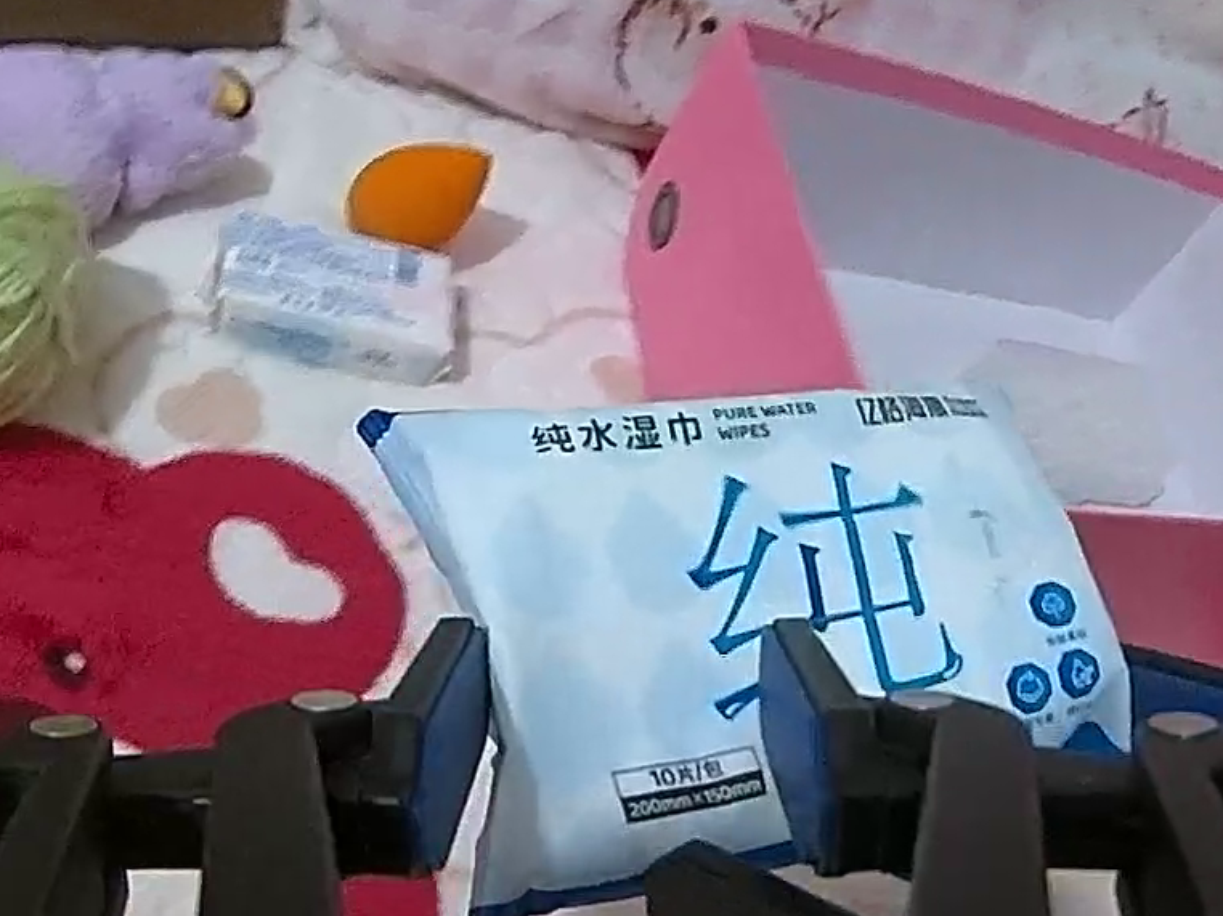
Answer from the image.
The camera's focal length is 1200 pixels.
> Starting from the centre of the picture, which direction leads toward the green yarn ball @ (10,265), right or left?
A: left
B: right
A
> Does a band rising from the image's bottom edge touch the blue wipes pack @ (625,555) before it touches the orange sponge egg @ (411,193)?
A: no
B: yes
B
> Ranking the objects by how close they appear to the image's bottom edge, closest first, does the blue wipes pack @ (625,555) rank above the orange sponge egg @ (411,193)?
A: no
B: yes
B
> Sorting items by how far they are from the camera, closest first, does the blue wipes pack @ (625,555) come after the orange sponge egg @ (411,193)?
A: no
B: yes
A
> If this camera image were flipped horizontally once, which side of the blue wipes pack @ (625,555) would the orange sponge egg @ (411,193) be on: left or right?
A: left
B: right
B
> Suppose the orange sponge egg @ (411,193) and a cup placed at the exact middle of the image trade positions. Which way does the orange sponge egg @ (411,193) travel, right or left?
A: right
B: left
A
